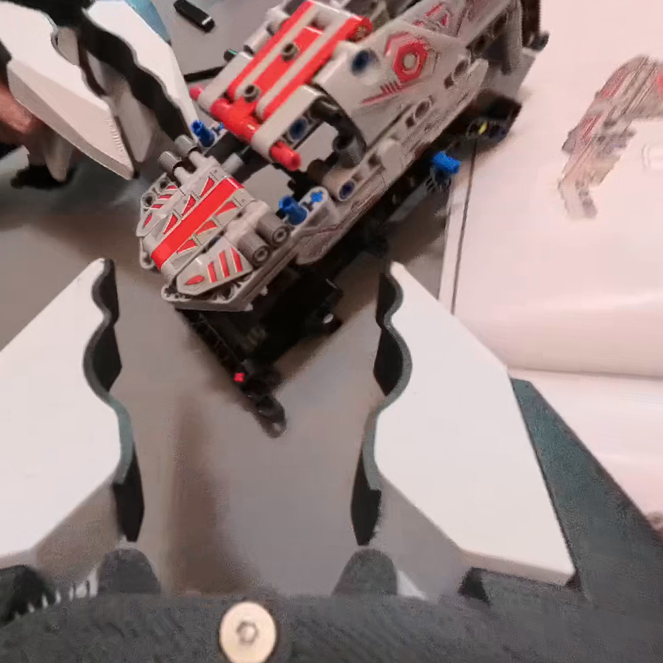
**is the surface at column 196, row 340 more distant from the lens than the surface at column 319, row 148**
no

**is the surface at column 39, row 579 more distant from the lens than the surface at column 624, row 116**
no

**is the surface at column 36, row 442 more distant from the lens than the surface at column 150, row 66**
no

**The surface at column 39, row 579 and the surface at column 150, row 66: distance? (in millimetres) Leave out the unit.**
200

